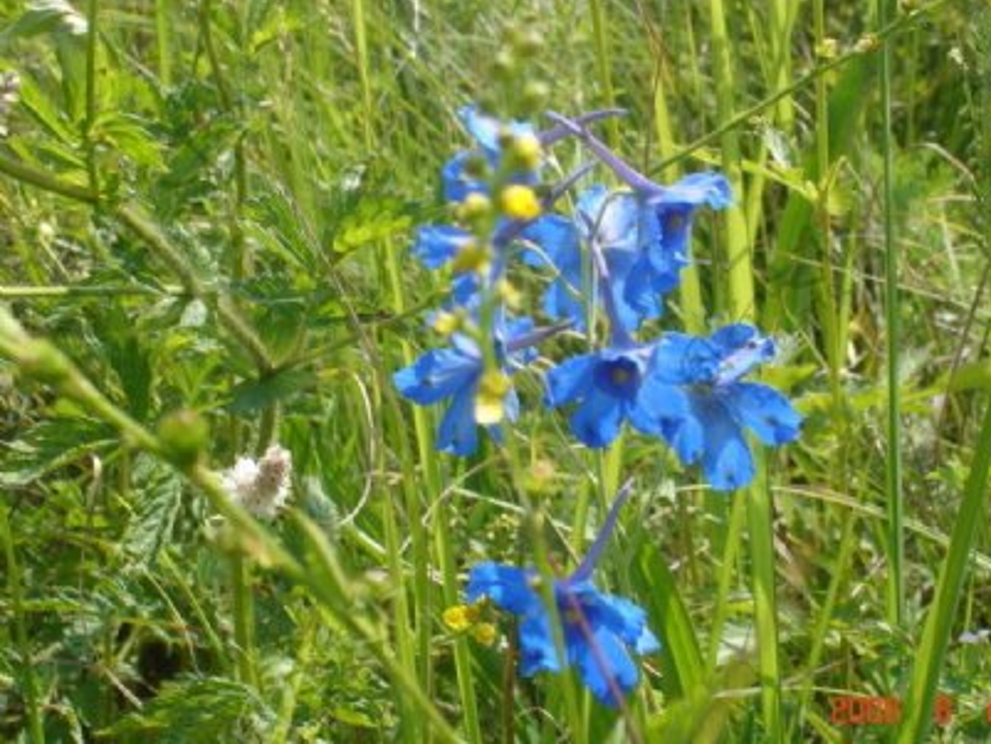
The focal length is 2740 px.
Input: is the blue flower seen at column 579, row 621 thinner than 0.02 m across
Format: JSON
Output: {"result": false}
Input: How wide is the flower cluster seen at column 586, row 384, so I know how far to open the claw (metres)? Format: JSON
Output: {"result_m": 0.070}
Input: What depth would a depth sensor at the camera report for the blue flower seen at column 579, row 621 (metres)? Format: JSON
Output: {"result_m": 0.484}
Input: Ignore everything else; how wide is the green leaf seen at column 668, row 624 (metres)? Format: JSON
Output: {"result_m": 0.009}
